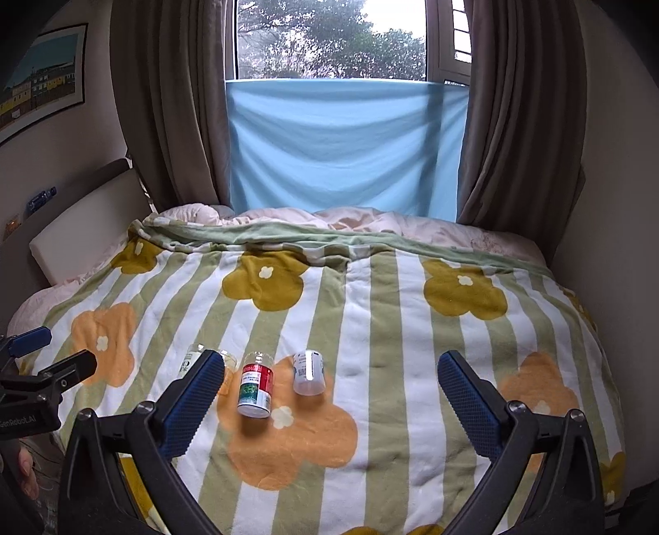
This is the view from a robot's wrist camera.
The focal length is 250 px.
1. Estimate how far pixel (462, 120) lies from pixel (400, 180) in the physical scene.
41.7 cm.
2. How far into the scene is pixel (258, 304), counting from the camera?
63.8 cm.
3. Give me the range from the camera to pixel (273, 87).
81.1 cm.
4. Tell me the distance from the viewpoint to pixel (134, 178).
92.1 cm.
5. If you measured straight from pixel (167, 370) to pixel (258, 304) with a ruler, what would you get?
29.6 cm.
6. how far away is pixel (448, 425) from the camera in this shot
38.6 cm.
